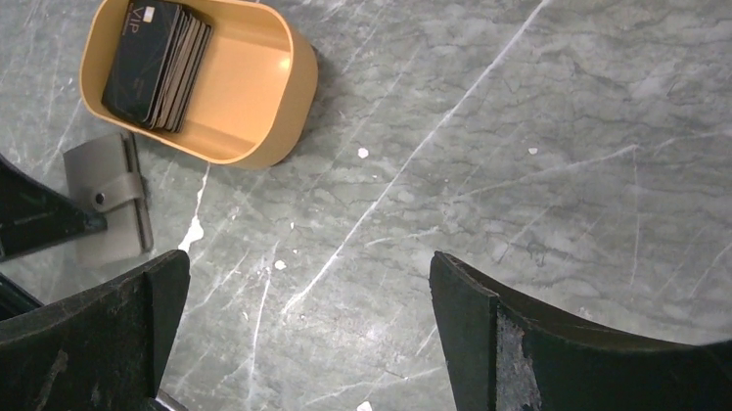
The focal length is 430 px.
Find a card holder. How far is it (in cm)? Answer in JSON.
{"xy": [105, 184], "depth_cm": 35.2}
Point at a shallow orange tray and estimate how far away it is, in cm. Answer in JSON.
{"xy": [254, 88], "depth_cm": 30.3}
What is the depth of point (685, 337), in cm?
19.8
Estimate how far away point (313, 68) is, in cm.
26.9
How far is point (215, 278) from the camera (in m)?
0.317
